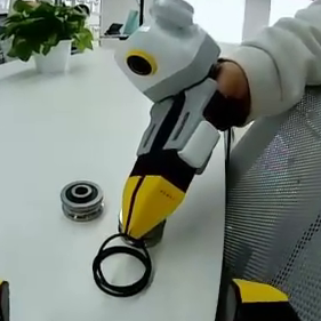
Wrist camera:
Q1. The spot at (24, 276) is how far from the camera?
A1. 5.9 in.

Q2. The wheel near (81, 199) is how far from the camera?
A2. 8.4 in.

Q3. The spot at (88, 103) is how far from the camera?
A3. 20.1 in.

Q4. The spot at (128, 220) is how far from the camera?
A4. 7.0 in.

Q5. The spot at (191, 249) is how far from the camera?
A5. 8.0 in.

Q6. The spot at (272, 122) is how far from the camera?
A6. 12.4 in.

